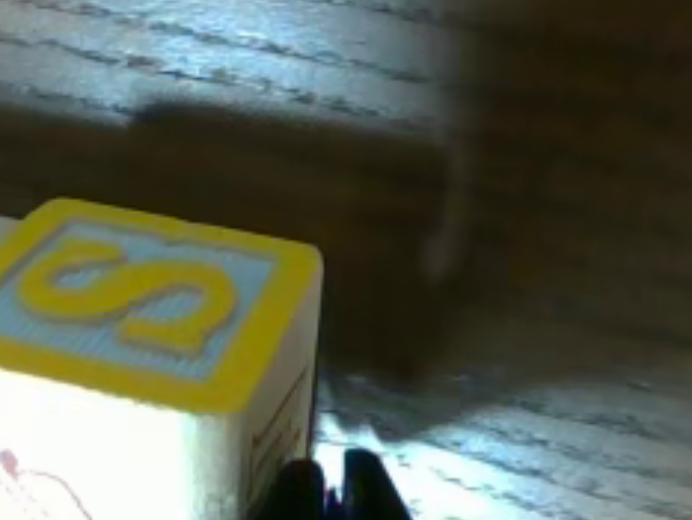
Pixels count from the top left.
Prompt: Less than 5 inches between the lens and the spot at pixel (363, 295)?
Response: yes

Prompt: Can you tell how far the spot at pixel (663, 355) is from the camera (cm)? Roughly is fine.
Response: About 9 centimetres from the camera.

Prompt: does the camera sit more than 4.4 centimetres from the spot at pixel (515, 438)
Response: yes

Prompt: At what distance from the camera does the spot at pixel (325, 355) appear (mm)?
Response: 102 millimetres, roughly.

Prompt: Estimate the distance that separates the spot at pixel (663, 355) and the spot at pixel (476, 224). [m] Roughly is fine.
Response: I get 0.02 metres.

